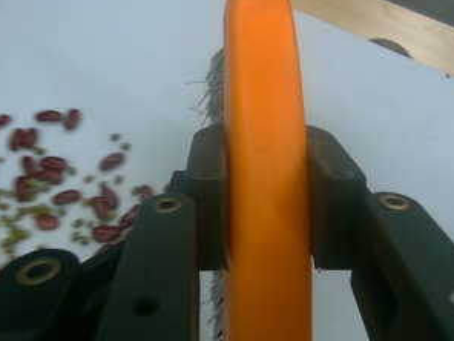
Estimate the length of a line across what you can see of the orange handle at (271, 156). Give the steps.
Physical size ≈ 2.1 cm
Edge pixels: (229, 156), (305, 156)
Apparent size = 305 − 229 = 76 px
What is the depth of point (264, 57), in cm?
9.0
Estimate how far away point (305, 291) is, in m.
0.083
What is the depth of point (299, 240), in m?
0.085
